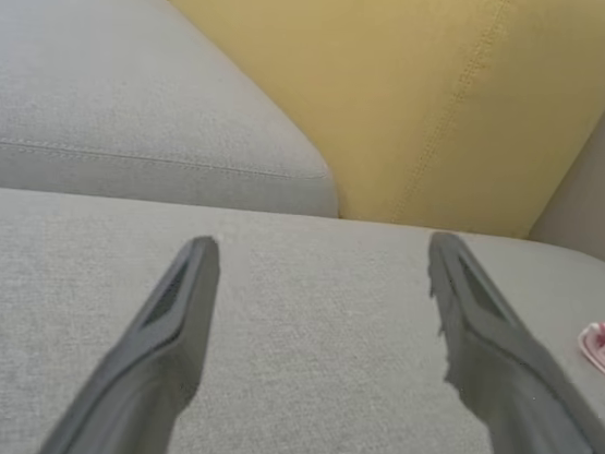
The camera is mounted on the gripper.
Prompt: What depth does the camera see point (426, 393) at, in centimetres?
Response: I'd say 27.3 centimetres.

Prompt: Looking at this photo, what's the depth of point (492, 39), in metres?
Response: I'd say 0.577 metres.

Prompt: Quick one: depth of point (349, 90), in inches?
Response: Somewhere near 28.6 inches.

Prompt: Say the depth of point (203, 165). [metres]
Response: Its depth is about 0.550 metres.

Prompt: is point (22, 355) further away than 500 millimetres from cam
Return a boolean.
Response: false

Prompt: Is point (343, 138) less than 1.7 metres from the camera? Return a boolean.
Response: true

